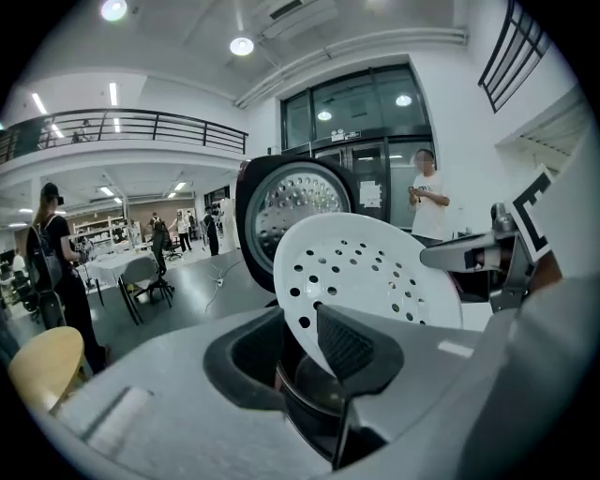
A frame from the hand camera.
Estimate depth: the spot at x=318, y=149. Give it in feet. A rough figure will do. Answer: 10 ft.
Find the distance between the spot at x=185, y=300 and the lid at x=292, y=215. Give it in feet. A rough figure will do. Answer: 7 ft.
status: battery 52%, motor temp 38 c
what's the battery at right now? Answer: 52%
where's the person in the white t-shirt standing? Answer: they're next to the tall glass doors at the back.
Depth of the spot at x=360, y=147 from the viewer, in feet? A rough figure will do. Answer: 8 ft.
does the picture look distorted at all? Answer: yes, fisheye with dark corners
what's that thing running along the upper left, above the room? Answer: a balcony with a dark railing
